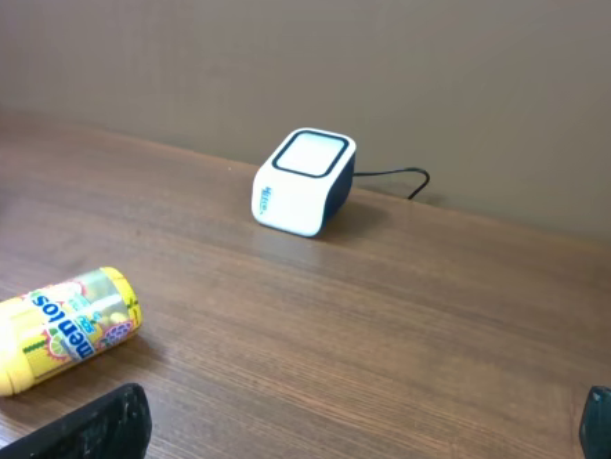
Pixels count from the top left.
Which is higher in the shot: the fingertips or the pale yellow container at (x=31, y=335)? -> The pale yellow container at (x=31, y=335) is higher in the shot.
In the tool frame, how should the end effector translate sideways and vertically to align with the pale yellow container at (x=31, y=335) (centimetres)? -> Move 20.8 centimetres left and 9.5 centimetres down.
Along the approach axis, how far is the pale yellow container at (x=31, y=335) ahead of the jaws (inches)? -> 6.0 inches along the approach axis.
